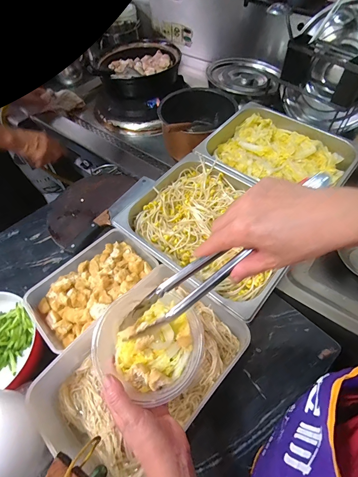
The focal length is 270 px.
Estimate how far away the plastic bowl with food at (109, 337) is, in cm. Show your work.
Edges: (193, 309), (126, 393)
True size ≈ 14.7 cm
Apparent size = √((193 - 126)² + (393 - 309)²) = 107 px
Depth = focal length × true size / apparent size = 270 × 14.7 / 107 = 37.1 cm
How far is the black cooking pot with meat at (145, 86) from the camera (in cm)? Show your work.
Edges: (91, 73), (178, 73)
True size ≈ 33.2 cm
Apparent size = 178 - 91 = 87 px
Depth = focal length × true size / apparent size = 270 × 33.2 / 87 = 103.0 cm
